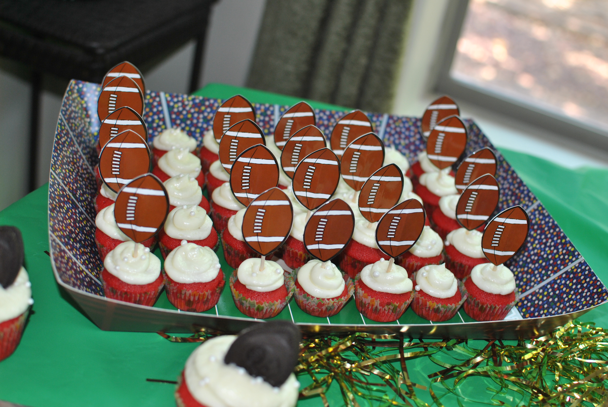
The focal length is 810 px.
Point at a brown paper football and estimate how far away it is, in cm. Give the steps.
Position in the image: (267, 221)
Edges: (256, 252), (280, 188)
Size in pixels = sqrt((280 - 256)^2 + (252 - 188)^2) = 68 px
True size ≈ 5.0 cm
Distance = focal length * true size / size in pixels = 810 * 5.0 / 68 = 59.6 cm
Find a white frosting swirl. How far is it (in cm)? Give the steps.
Position in the image: (133, 264)
Edges: (106, 256), (160, 272)
Size in pixels = sqrt((160 - 106)^2 + (272 - 256)^2) = 56 px
True size ≈ 4.1 cm
Distance = focal length * true size / size in pixels = 810 * 4.1 / 56 = 59.3 cm
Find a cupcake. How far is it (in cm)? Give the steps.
Position in the image: (193, 277)
Edges: (185, 241), (199, 311)
Size in pixels = sqrt((199 - 185)^2 + (311 - 241)^2) = 71 px
True size ≈ 5.4 cm
Distance = focal length * true size / size in pixels = 810 * 5.4 / 71 = 61.6 cm
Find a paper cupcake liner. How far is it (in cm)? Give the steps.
Position in the image: (258, 306)
Edges: (234, 302), (290, 297)
Size in pixels = sqrt((290 - 234)^2 + (302 - 297)^2) = 56 px
True size ≈ 4.3 cm
Distance = focal length * true size / size in pixels = 810 * 4.3 / 56 = 62.2 cm
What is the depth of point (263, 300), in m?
0.610
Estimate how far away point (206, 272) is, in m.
0.613
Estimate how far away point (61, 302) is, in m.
0.581
